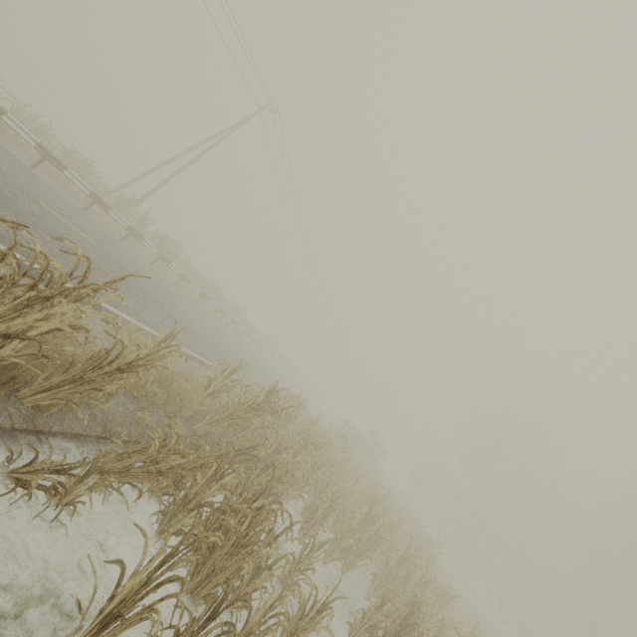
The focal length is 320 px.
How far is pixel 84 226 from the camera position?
1026 cm

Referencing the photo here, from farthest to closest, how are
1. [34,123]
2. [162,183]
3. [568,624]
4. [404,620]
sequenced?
1. [568,624]
2. [162,183]
3. [34,123]
4. [404,620]

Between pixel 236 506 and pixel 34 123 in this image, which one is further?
pixel 34 123

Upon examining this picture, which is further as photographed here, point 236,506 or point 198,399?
point 198,399

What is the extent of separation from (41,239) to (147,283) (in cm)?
510

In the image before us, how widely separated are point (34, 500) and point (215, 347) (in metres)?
10.3

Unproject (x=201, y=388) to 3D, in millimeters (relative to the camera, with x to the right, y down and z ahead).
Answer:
(-2730, 1638, 7434)

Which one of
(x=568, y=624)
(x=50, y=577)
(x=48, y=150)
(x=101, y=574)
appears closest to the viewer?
(x=50, y=577)

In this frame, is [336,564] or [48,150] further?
[48,150]

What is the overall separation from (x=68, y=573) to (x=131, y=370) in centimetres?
238

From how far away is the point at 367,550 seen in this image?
28.7 ft

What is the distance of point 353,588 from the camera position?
28.9 feet

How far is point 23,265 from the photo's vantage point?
18.6ft

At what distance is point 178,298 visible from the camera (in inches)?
593

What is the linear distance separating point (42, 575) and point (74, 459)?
1.26 m

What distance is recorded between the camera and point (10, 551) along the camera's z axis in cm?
328

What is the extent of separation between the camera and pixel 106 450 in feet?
14.4

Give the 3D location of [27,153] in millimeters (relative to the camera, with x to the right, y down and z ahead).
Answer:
(-11197, -6336, 12250)

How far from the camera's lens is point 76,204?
42.1 ft
